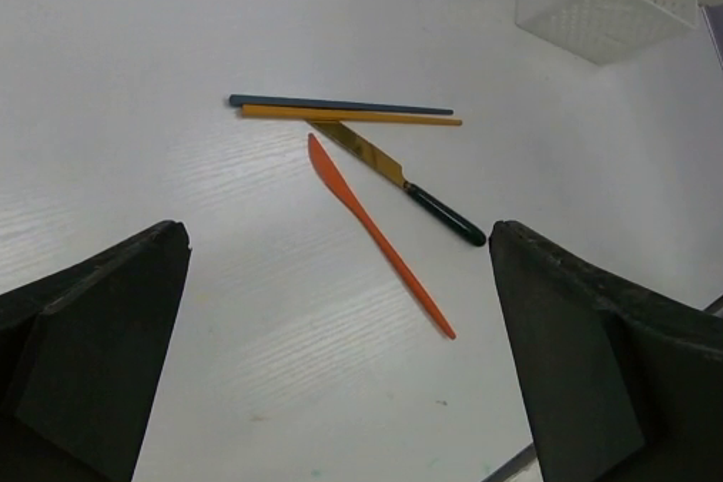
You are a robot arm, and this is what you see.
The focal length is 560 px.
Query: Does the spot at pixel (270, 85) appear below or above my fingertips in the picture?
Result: Above.
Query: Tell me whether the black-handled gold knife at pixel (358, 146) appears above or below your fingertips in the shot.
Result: Above.
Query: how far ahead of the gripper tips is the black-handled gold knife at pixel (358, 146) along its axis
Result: 19.5 cm.
